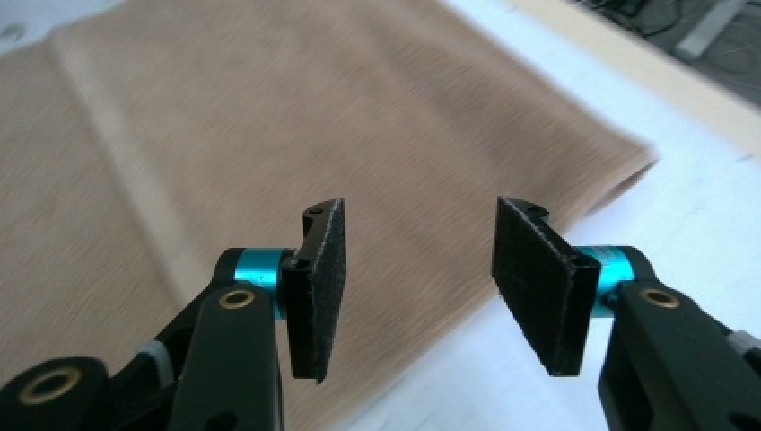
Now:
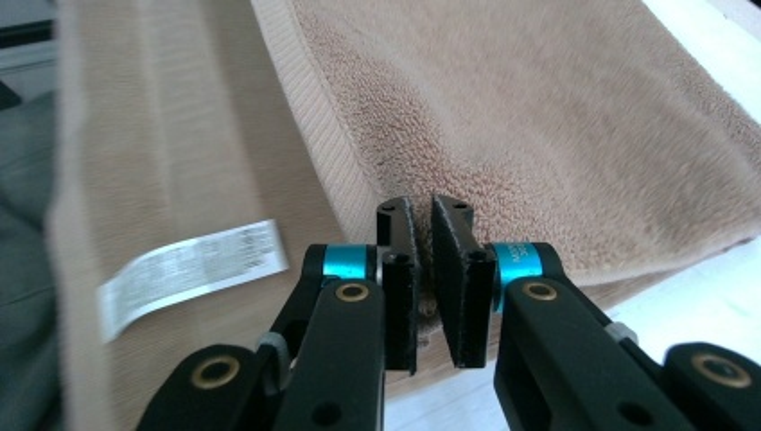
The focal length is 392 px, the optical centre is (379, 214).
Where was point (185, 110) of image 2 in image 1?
out of view
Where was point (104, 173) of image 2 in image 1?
out of view
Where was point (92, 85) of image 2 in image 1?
out of view
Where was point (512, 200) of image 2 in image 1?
hidden
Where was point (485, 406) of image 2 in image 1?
out of view
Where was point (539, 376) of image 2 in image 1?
on the gripper
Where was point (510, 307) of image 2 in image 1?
on the gripper
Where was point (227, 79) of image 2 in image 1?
out of view
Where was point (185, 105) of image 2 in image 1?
out of view
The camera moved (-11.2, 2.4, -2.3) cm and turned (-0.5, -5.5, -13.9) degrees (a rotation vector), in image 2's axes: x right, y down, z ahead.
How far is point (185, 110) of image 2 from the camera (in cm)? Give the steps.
In image 1: out of view, so can't triangulate
Depth by eye ~ 25.2 cm
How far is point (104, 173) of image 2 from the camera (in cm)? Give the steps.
In image 1: out of view, so can't triangulate
Depth by eye ~ 22.6 cm
